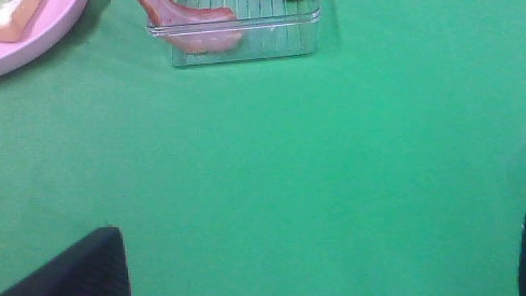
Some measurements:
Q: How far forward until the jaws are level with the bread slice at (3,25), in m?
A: I'd say 0.341 m.
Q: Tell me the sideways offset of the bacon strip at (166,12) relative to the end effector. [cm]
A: Around 10.9 cm to the left.
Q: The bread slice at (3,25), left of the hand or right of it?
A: Left.
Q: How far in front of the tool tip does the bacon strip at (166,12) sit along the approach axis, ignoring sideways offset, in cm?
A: About 32.4 cm along the axis.
